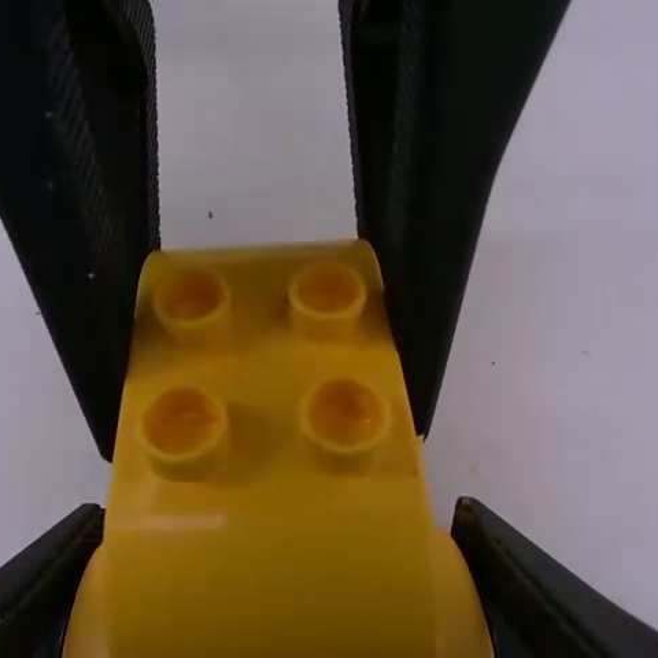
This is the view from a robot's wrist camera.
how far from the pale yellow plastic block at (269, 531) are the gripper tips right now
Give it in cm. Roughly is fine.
That's about 4 cm.
